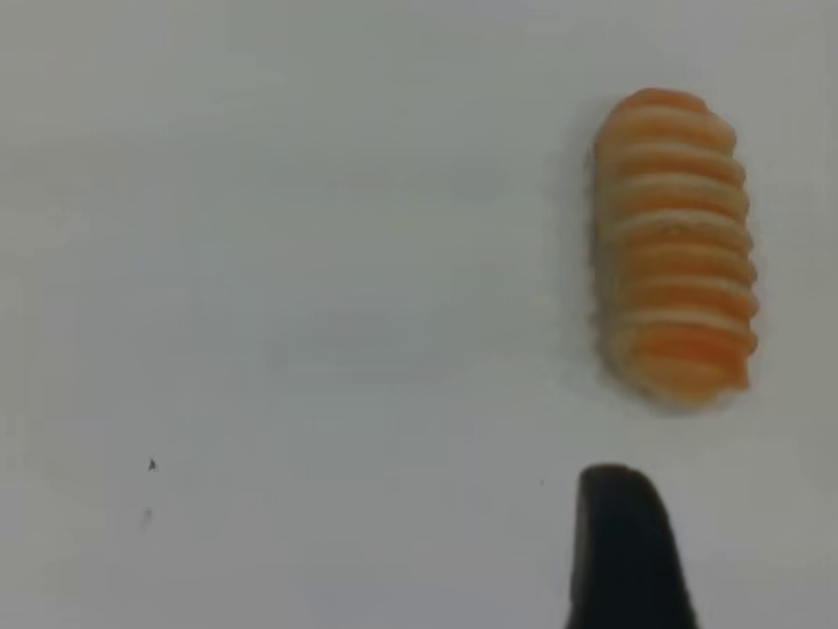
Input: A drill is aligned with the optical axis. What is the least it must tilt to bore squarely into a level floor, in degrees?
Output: 27
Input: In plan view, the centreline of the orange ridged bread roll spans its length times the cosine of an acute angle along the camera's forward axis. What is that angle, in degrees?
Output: 3
